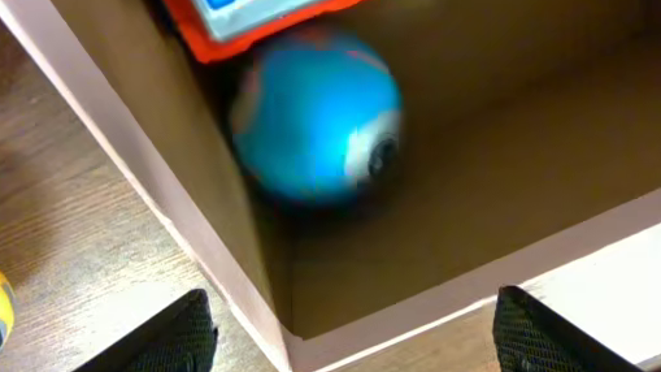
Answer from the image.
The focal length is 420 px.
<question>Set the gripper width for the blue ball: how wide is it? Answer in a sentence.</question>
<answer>The real width of the blue ball is roughly 5.7 cm.</answer>
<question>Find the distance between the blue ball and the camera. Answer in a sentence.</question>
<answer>The blue ball has a depth from the camera of 13.1 cm.</answer>
